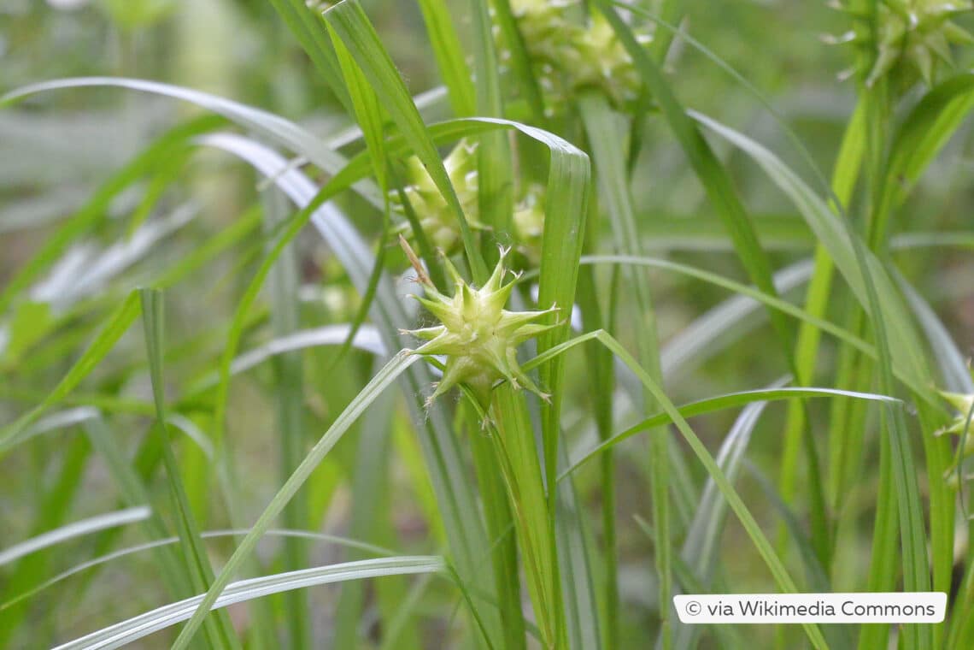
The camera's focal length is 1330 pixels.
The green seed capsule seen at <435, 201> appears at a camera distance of 25.4 centimetres.
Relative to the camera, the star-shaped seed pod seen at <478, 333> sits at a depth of 20.7 centimetres.
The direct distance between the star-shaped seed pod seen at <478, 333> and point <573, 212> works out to 3.2 centimetres.
